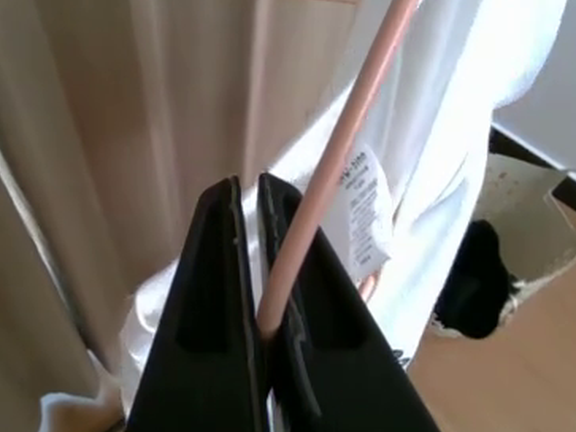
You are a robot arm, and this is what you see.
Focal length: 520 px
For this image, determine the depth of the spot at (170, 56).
0.67 meters.
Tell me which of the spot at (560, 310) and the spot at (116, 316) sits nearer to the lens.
The spot at (116, 316).
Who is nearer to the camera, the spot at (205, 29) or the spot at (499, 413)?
The spot at (205, 29).
